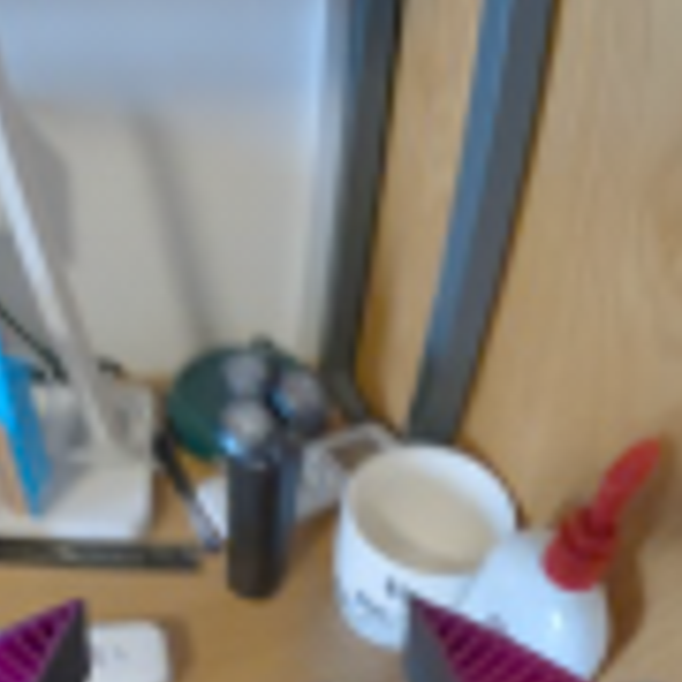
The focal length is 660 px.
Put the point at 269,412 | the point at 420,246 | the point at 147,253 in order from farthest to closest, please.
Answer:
1. the point at 147,253
2. the point at 420,246
3. the point at 269,412

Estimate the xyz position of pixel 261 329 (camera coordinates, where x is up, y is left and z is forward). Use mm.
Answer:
(11, 71, 598)

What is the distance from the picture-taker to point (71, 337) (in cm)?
37.5

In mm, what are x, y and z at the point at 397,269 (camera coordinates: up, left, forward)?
(54, -43, 495)

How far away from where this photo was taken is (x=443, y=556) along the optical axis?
344mm

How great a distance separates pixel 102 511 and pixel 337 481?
0.16m

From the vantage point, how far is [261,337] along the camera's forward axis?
1.962ft

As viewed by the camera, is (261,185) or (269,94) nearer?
(269,94)

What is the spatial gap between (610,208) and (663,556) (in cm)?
15.1

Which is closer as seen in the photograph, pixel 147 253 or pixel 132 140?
pixel 132 140

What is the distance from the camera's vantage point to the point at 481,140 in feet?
1.00

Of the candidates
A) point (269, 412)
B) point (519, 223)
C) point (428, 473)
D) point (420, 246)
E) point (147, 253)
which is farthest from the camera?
point (147, 253)

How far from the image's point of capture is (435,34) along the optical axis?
1.280 ft

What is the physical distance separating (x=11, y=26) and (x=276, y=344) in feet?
1.18

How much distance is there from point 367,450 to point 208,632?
18.2cm

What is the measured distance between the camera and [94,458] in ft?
1.36

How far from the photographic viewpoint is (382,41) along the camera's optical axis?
43.2 centimetres

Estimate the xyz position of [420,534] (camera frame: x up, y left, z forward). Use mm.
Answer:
(-107, -47, 358)

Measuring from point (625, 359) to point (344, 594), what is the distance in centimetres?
20.5

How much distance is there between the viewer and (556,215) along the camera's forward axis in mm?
305

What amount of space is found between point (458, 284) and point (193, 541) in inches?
9.29

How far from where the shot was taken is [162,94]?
452mm

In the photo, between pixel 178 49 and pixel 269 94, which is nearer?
pixel 178 49
